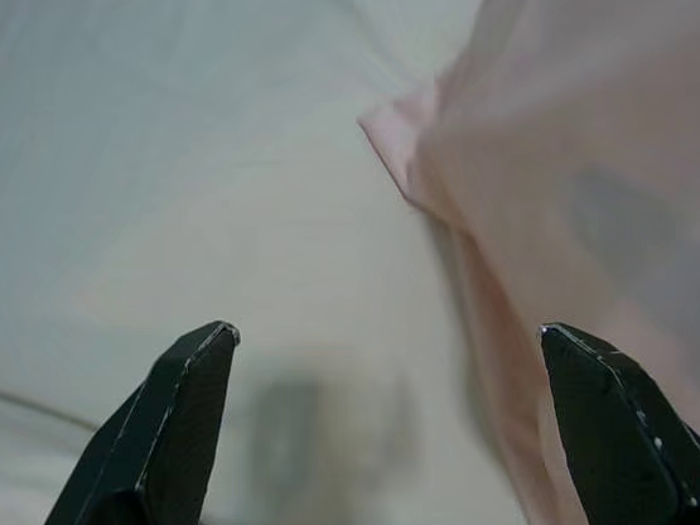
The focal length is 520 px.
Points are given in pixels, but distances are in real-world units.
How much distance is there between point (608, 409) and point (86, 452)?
8.0 centimetres

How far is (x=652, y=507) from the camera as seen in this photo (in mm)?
71

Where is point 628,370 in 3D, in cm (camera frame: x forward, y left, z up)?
(8.2, -4.5, -1.8)

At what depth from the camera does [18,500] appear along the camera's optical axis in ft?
0.751

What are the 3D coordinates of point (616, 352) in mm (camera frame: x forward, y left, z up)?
(88, -46, -16)

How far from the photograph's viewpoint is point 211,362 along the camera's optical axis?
0.315 ft

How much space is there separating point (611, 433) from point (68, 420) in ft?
0.751

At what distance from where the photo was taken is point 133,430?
2.90 inches

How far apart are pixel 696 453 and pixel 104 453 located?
3.23 inches

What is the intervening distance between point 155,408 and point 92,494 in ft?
0.048

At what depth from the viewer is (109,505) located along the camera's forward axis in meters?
0.065

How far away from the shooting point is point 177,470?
0.254 ft

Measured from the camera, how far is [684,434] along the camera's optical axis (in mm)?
72

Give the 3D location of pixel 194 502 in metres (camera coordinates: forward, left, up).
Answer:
(0.084, 0.026, -0.040)

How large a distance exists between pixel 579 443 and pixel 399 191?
0.594ft

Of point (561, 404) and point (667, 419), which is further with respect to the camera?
point (561, 404)

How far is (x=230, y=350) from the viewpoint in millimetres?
109

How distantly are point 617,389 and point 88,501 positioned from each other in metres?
0.078

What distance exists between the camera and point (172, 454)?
0.076 meters
